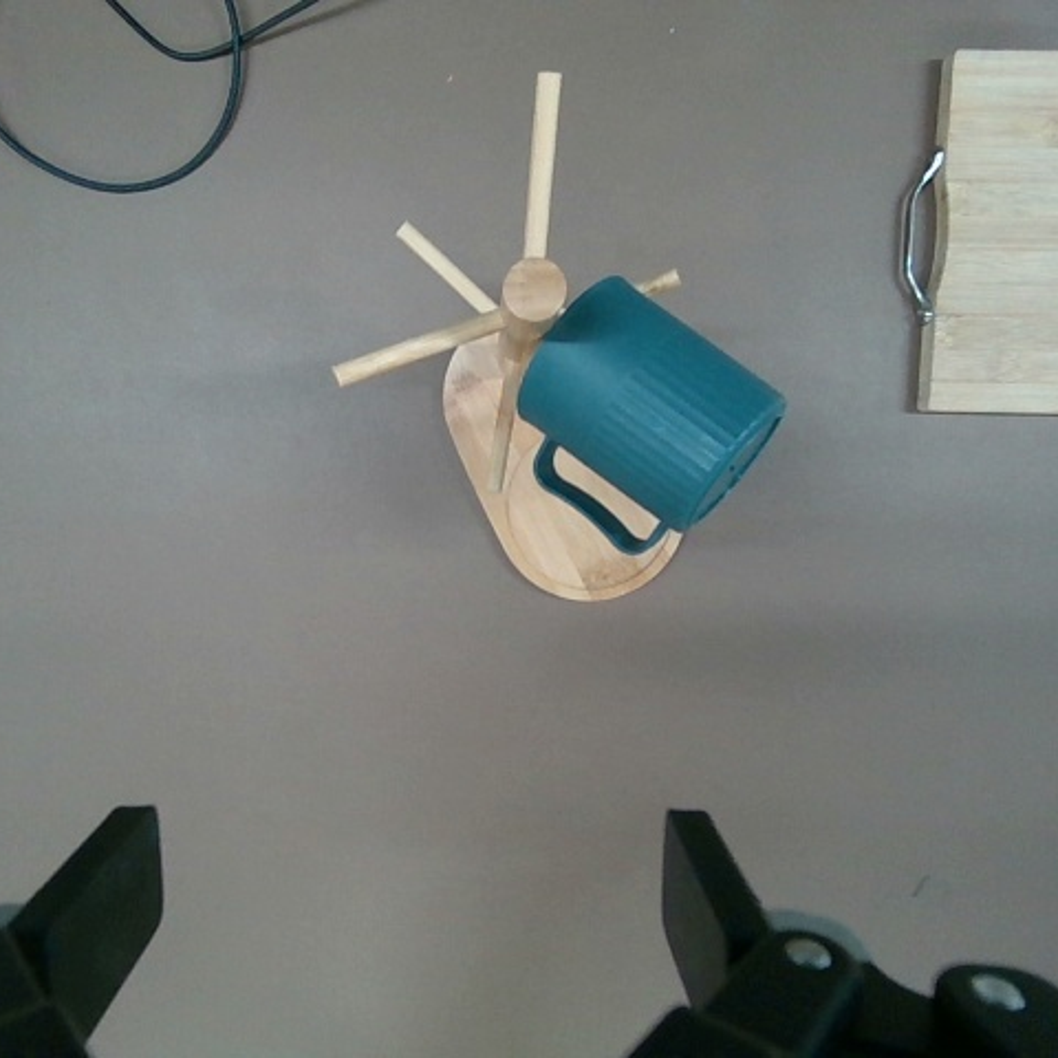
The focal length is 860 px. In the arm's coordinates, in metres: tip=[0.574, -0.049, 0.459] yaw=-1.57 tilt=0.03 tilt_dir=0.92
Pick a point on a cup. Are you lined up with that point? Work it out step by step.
Cup: at (627, 391)
Where the gripper would land: (466, 577)
Error right in the image ≈ 0.072 m
Error up in the image ≈ 0.106 m
Image right, in the arm's axes = (cos(yaw), sin(yaw)) = (cos(-1.57), sin(-1.57)) = (0.001, -1.000)
Image up, in the arm's axes = (-sin(yaw), cos(yaw)) = (1.000, 0.001)
Move = error right · image right + error up · image up = 0.072 · (0.001, -1.000) + 0.106 · (1.000, 0.001) = (0.106, -0.072) m
New position = tip + move = (0.574, -0.049) + (0.106, -0.072) = (0.680, -0.121) m
Distance to move = √(0.106² + (-0.072)²) = 0.128 m
Lined up (within 0.02 m)? 0.128 ≥ 0.02, so no
